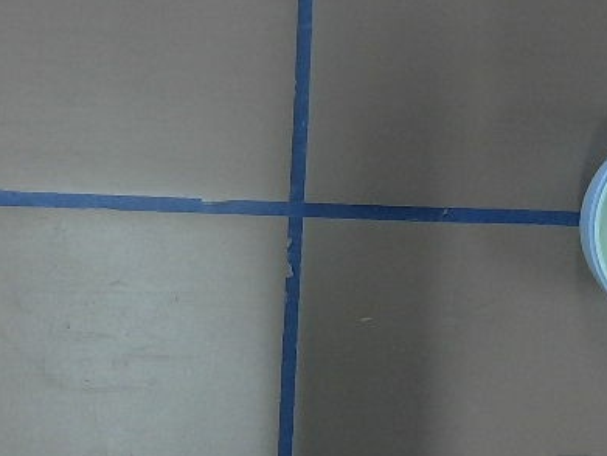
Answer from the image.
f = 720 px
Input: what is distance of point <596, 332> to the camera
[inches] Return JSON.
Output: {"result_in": 20.1}
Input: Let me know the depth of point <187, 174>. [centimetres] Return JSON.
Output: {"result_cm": 48.1}
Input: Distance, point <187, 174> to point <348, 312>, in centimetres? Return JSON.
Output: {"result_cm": 14.5}
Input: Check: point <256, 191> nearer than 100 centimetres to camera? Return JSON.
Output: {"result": true}
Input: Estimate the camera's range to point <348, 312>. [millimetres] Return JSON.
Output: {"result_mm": 497}
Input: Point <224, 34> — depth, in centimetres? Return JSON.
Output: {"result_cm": 47.4}
